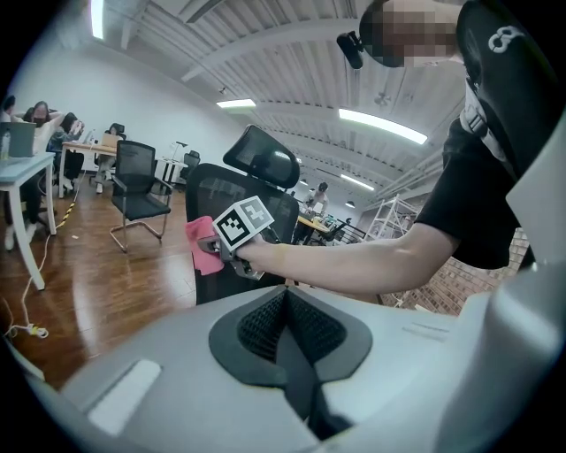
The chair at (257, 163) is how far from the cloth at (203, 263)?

0.38m.

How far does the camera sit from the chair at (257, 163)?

0.47m.

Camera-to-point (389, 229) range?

2.43m.

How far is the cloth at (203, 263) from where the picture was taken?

0.31m.

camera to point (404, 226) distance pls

2.14m.

